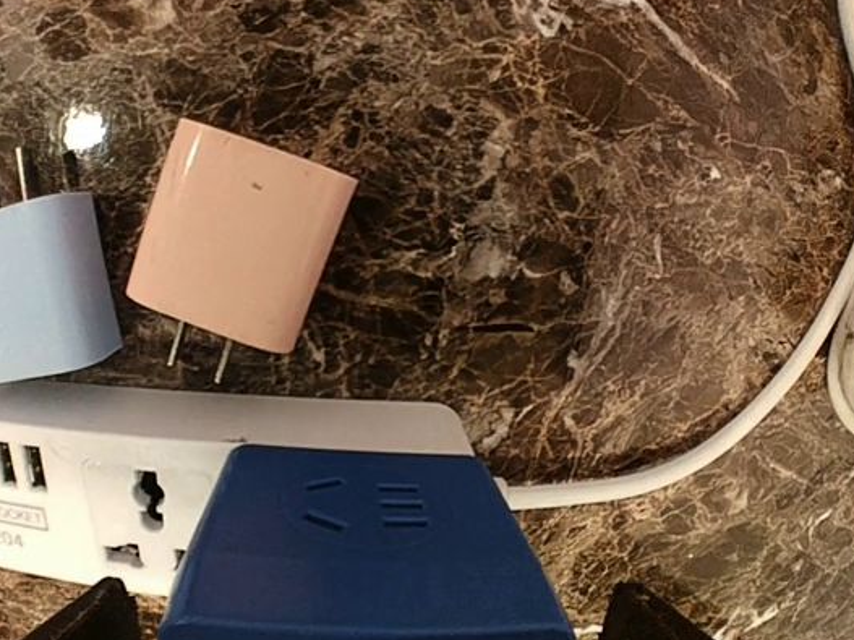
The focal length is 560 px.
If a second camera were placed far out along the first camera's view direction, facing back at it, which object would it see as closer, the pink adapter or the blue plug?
the pink adapter

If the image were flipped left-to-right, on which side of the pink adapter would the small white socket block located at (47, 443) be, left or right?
right

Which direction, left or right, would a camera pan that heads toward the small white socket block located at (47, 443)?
left

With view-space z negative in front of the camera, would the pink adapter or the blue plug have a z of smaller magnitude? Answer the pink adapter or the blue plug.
the blue plug

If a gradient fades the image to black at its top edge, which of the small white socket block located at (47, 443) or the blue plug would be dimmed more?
the small white socket block

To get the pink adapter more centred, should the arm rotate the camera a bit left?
yes

